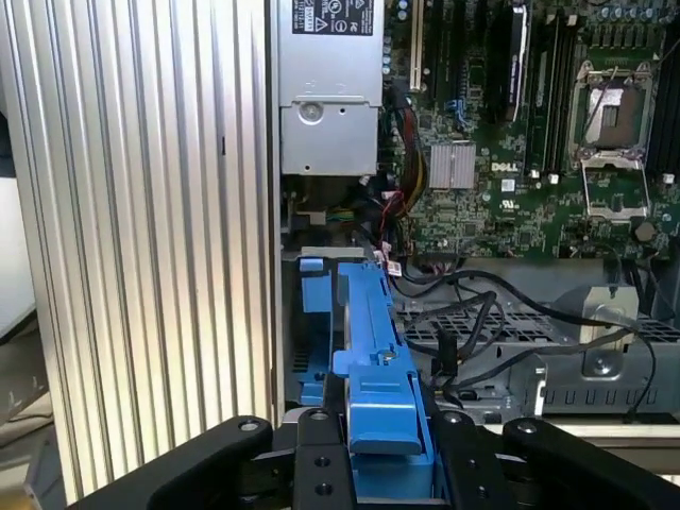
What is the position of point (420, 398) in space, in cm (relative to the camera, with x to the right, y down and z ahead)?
(2.4, 4.1, 12.5)

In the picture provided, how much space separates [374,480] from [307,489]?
36mm

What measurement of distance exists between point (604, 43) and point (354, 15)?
0.935ft

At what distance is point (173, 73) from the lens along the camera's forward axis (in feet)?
1.428

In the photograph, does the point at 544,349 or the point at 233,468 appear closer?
the point at 233,468

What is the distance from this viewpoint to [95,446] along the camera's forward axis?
0.513m

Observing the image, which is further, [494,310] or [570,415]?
[494,310]

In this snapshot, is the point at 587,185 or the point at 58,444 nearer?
the point at 587,185

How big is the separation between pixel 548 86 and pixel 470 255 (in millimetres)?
183

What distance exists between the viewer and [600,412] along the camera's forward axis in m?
0.389

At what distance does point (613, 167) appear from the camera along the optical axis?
42.9cm

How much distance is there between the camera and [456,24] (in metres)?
0.402

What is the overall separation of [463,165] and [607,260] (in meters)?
0.202

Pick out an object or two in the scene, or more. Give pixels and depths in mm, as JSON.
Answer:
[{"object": "circuit board", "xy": [510, 201], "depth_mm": 436}]

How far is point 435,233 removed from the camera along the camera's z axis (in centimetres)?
44.5

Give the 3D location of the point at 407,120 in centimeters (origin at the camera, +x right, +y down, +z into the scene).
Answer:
(5.7, -11.7, 35.1)

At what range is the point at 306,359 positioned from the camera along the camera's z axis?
1.256 feet

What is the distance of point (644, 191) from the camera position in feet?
1.426
